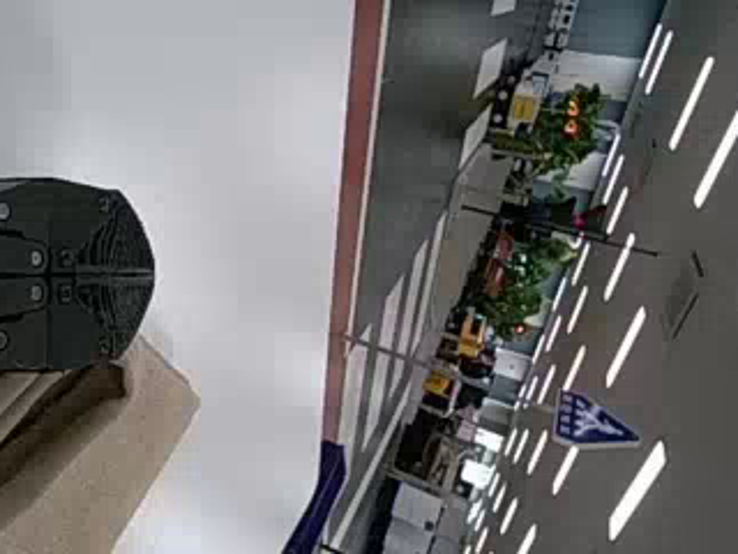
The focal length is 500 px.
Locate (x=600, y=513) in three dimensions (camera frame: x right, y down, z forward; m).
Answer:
(2.457, 2.528, 5.568)

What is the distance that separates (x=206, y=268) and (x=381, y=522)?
9.094 m

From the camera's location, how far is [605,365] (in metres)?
7.417

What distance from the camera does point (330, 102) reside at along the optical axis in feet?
1.614

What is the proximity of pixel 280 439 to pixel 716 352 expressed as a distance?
4770mm

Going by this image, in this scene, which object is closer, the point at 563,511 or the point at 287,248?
the point at 287,248

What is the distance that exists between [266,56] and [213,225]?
5.15 inches

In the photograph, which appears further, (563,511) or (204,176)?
(563,511)

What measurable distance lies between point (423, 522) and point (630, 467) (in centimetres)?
418.9

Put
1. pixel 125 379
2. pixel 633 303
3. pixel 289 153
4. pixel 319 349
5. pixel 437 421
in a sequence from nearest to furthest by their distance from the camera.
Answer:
pixel 125 379
pixel 289 153
pixel 319 349
pixel 633 303
pixel 437 421

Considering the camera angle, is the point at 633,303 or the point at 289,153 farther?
the point at 633,303

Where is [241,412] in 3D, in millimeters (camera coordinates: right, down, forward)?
(-131, 138, 500)

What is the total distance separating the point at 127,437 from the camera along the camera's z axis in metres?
0.266

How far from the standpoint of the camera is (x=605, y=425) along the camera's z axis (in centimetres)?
324.3

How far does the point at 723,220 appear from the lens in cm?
506.4

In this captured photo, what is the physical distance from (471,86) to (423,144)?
1.866 metres

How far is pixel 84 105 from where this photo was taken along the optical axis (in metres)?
0.227

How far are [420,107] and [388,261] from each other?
4.458 ft

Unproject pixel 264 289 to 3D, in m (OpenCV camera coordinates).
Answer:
(-0.101, 0.012, 0.469)

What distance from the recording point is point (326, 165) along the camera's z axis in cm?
52.8

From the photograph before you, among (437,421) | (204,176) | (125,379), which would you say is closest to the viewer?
(125,379)

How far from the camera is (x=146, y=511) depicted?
1.250 ft

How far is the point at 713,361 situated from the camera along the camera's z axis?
4.377 metres
